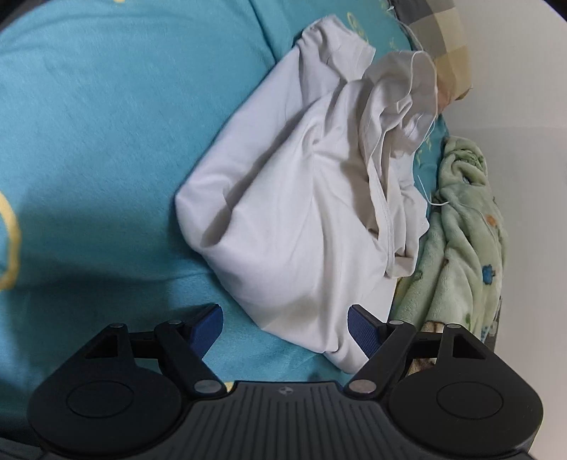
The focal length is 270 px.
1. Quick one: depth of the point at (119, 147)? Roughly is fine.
Somewhere near 4 in.
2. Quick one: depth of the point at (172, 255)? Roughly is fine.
Somewhere near 6 in.
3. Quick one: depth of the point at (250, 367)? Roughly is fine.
Somewhere near 7 in.
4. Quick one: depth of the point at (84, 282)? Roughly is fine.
Somewhere near 4 in.
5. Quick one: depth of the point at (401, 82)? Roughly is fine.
Somewhere near 7 in.
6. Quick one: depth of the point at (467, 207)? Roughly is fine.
Somewhere near 22 in.
